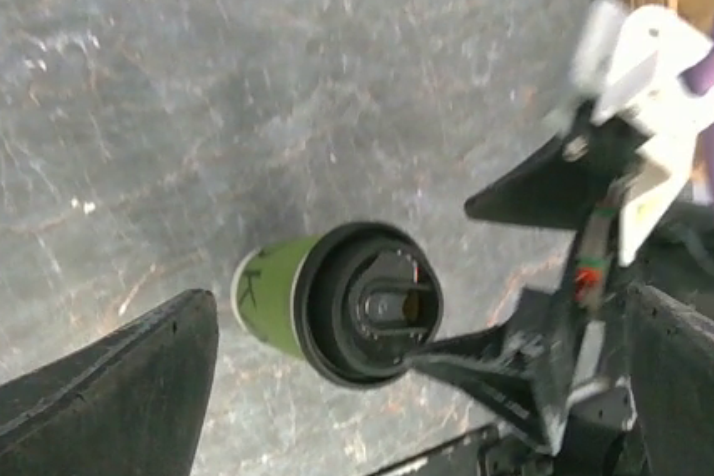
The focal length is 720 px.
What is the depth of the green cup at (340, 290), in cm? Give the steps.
Actual span ≈ 8.0 cm
Edge pixels: (303, 358), (379, 222)
Span in pixels = sqrt((379 - 303)^2 + (358 - 222)^2) = 156 px
Depth = focal length * actual span / span in pixels = 720 * 8.0 / 156 = 36.9 cm
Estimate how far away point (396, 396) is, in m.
0.531
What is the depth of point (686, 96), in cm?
21.8
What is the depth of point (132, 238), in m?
0.411
